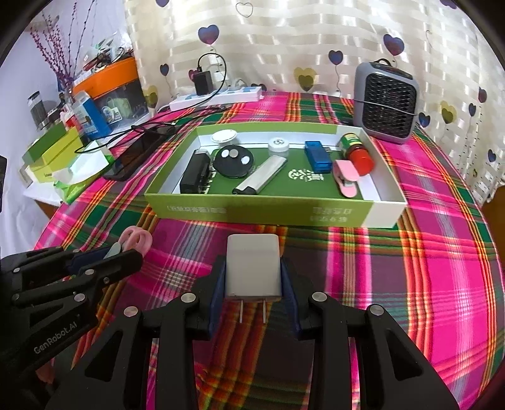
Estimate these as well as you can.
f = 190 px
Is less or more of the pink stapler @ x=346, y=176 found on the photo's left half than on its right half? less
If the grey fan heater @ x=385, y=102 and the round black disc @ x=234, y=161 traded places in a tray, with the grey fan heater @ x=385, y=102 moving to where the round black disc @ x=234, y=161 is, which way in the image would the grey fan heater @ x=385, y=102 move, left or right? left
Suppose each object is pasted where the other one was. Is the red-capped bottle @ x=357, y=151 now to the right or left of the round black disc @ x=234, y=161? left
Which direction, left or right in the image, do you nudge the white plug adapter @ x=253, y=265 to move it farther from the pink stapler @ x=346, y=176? left
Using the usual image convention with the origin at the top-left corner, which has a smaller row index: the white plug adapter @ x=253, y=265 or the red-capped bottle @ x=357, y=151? the red-capped bottle
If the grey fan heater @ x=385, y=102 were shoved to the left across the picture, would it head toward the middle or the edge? the middle
